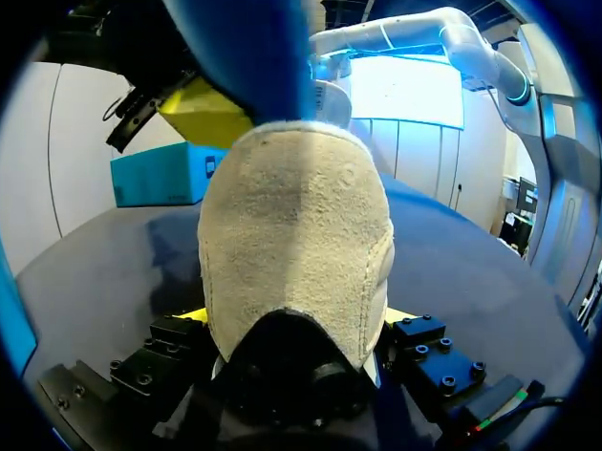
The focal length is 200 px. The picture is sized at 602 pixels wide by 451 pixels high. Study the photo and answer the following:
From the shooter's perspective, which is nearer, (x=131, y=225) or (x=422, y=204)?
(x=131, y=225)

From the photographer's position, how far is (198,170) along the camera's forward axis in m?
0.407

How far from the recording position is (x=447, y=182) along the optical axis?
6.190 feet

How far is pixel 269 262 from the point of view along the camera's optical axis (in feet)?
0.212

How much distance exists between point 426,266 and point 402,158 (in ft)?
6.820

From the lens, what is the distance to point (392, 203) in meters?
0.442

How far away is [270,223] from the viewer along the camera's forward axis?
0.066 meters

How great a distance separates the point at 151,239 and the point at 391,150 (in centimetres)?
216.6

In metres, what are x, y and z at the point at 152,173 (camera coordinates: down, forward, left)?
(-0.124, 0.367, 0.346)

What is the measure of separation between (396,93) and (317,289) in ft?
6.122

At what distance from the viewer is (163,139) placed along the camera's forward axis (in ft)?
6.289

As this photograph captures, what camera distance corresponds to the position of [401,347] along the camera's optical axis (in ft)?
0.218

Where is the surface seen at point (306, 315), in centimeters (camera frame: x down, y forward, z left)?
(2.9, 6.0, -0.2)

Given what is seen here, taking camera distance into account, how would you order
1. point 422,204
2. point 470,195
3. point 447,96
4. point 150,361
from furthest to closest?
point 470,195 → point 447,96 → point 422,204 → point 150,361

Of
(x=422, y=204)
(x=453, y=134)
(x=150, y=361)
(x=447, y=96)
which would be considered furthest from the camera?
(x=453, y=134)

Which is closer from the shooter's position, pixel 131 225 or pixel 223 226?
pixel 223 226

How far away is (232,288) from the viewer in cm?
6.6

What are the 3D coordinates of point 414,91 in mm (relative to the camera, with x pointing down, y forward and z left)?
(-1103, 1189, -926)

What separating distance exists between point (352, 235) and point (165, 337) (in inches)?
3.49

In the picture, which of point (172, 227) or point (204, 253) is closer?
point (204, 253)

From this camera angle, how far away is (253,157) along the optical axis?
0.218ft

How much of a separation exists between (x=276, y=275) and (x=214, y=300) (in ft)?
0.093

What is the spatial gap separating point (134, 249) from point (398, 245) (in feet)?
1.197
